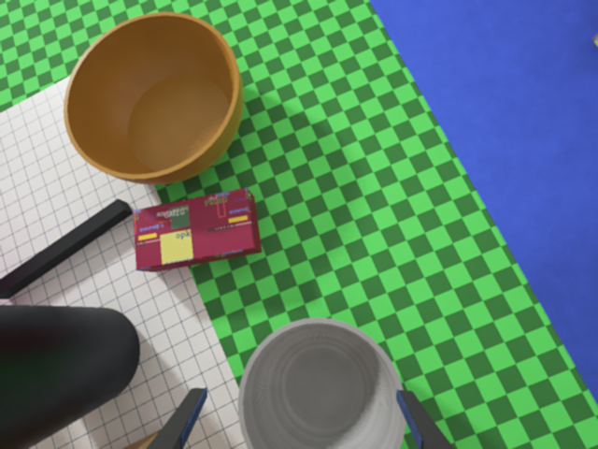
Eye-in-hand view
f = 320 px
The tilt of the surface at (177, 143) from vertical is 90 degrees.
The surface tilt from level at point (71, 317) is 87 degrees.
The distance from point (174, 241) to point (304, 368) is 121 millimeters.
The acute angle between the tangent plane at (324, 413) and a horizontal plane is 0 degrees.
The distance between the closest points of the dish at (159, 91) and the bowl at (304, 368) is 117 millimeters.
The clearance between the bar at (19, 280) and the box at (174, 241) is 15 millimeters.
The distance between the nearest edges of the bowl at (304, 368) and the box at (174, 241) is 54 millimeters.
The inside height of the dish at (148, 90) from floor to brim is 43 millimeters.
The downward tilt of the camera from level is 77 degrees.
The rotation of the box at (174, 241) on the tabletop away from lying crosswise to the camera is 10 degrees.
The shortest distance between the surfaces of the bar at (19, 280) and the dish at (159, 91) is 19 millimeters.
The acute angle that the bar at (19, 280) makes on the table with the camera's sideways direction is 34 degrees.
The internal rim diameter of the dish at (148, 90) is 121 millimeters.
